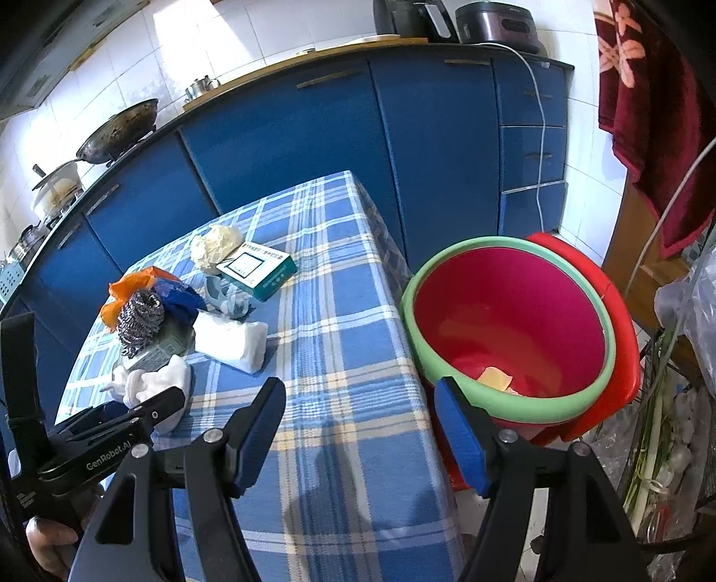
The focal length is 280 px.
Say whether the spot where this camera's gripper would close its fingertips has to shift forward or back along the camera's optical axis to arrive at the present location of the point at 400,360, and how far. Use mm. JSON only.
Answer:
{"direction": "forward", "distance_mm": 42}

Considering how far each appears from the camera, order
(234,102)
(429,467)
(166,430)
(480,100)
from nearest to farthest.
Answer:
(429,467)
(166,430)
(234,102)
(480,100)

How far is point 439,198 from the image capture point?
752mm

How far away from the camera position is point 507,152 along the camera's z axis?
0.679 meters

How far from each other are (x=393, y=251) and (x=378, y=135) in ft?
1.040

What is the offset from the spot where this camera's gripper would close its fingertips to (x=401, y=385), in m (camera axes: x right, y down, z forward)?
(0.024, 0.009, 0.031)

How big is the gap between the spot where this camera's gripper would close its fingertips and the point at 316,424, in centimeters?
4.9

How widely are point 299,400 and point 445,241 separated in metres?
0.830

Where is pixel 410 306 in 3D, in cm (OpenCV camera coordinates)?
(5.0, -0.4, 26.5)

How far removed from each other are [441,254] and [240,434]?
298mm

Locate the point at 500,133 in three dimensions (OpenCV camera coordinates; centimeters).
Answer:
(43.1, -54.1, 62.6)

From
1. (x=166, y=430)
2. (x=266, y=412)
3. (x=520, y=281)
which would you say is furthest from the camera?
(x=520, y=281)

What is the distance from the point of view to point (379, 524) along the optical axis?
4.29 inches

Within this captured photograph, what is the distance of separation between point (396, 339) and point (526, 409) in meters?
0.110

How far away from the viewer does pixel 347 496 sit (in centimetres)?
12.3

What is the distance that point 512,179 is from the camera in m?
0.753

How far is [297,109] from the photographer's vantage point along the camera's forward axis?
48.6cm

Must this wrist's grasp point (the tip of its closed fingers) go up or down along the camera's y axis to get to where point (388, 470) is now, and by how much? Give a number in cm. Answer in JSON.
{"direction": "down", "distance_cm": 4.9}

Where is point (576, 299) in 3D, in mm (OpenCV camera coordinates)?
(272, -14, 264)

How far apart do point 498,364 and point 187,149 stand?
2.631 feet

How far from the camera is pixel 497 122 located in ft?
1.973

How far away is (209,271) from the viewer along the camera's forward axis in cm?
28.3

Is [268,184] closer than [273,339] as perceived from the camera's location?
No

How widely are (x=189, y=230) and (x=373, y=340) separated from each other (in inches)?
25.93

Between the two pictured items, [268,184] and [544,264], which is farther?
[268,184]

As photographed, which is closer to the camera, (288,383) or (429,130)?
(288,383)

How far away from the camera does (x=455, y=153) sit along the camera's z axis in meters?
0.656
